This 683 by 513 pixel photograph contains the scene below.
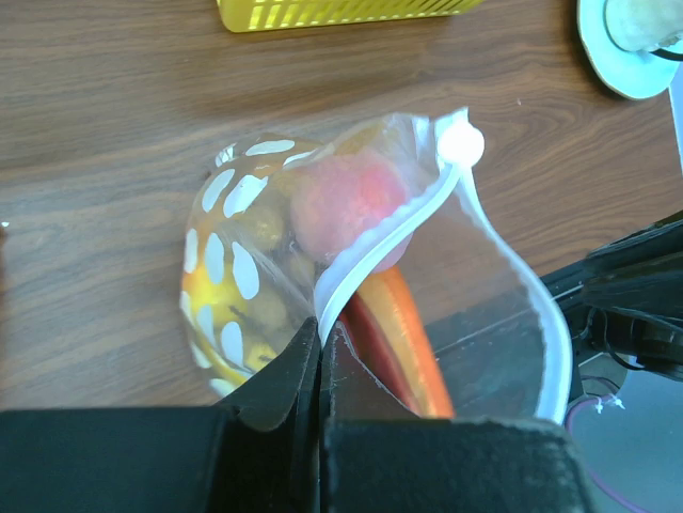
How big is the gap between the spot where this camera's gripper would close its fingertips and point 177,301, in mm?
240

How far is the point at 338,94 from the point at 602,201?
375mm

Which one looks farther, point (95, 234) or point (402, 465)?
point (95, 234)

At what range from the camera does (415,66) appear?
42.8cm

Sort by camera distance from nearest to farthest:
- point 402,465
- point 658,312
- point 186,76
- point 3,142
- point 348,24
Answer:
point 402,465
point 658,312
point 3,142
point 186,76
point 348,24

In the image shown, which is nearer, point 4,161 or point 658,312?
point 658,312

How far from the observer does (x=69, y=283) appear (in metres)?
0.32

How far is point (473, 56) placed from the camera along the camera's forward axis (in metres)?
0.46

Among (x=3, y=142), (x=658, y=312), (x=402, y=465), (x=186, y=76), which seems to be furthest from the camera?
(x=186, y=76)

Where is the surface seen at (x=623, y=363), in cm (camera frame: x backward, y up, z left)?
(-47.4, -11.9, -31.7)

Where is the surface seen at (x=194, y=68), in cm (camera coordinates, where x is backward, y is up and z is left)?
(-34.9, 16.1, 13.0)

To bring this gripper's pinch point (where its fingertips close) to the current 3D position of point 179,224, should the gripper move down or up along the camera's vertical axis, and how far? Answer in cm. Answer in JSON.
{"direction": "up", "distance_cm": 5.4}

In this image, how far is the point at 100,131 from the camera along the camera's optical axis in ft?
1.06

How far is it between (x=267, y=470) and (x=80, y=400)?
0.35 m

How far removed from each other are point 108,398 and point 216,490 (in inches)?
14.15

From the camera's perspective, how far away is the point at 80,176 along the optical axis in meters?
0.32

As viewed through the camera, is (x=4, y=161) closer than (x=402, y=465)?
No

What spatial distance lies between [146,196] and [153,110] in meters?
0.07

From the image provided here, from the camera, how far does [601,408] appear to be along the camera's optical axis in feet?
1.73

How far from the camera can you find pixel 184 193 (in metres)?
0.35

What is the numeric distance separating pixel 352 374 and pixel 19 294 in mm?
322

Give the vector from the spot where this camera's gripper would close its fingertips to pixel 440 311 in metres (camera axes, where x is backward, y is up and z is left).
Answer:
(-0.294, -0.030, -0.106)

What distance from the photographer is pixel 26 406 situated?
0.31m

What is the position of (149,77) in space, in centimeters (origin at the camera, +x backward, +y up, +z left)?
(-33.6, 14.9, 16.2)

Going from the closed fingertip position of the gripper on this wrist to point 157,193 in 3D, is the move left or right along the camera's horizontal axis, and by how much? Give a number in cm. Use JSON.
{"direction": "left", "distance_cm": 14.9}

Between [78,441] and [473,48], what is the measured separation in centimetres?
51.5

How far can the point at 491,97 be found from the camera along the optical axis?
1.527 feet
